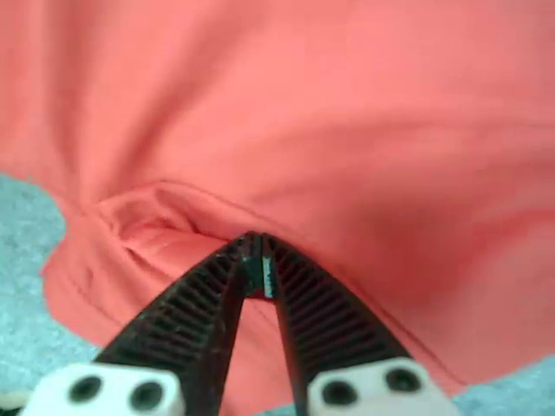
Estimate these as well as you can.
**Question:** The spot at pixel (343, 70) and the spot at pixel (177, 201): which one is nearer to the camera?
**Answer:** the spot at pixel (343, 70)

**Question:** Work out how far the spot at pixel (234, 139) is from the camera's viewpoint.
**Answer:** 11.7 centimeters

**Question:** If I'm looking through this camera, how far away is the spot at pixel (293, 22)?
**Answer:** 10.0 centimeters

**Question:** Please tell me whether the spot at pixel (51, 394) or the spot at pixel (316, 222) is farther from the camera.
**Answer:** the spot at pixel (316, 222)

